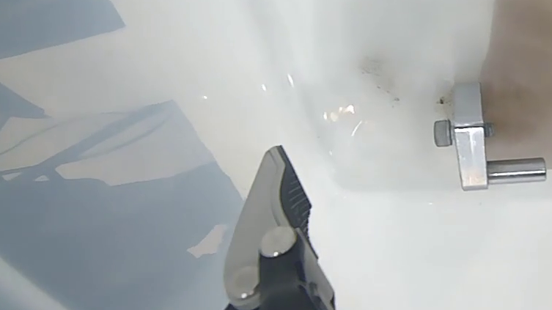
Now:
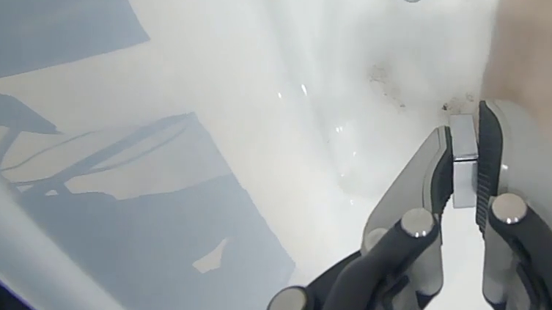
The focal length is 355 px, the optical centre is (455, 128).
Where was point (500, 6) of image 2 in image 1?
out of view
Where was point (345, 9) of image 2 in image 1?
out of view
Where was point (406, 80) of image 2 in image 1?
[400, 71]
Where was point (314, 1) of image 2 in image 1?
out of view
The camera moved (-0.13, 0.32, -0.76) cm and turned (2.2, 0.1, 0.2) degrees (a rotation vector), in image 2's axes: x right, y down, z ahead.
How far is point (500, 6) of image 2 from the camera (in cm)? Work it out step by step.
In image 1: out of view, so can't triangulate
Depth ≈ 12.2 cm
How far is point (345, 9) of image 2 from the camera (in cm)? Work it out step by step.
In image 1: out of view, so can't triangulate
Depth ≈ 12.0 cm
